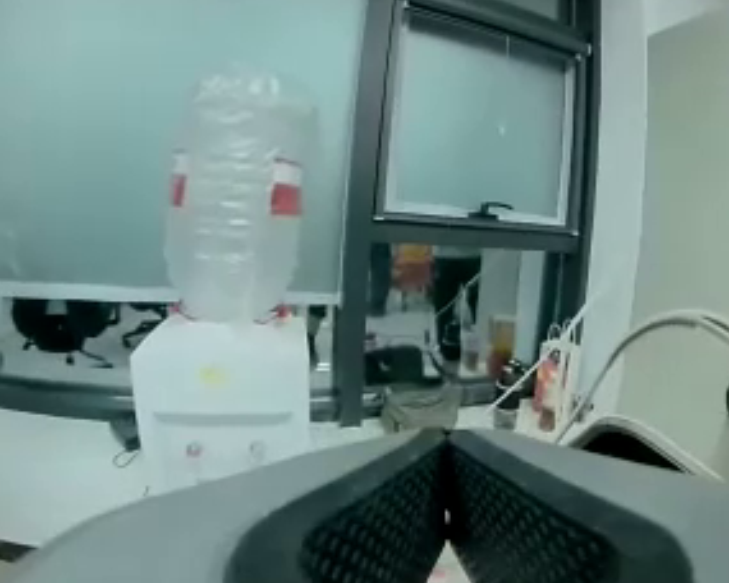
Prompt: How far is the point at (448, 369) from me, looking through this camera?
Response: 168.1 centimetres.

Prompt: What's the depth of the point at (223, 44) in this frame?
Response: 108.8 centimetres.

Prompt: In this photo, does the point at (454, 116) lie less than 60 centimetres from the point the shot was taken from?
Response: No.

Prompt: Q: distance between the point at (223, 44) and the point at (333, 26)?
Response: 36.6 centimetres.

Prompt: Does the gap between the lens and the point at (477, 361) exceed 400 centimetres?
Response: No.

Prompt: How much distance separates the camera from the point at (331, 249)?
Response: 128.6 centimetres.

